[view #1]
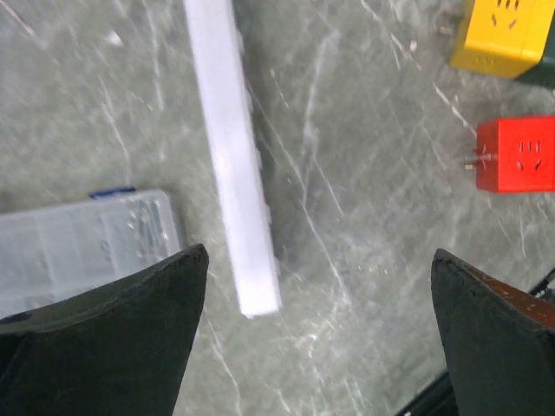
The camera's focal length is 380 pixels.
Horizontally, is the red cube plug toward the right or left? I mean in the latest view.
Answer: Right.
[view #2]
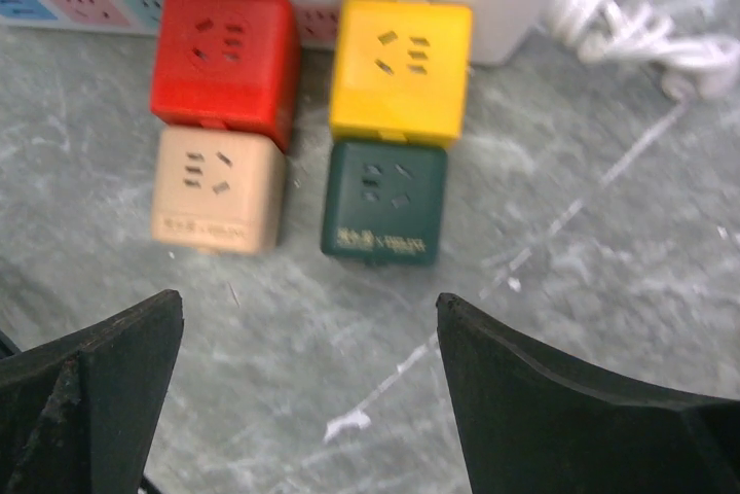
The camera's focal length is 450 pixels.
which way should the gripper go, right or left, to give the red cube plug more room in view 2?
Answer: Right.
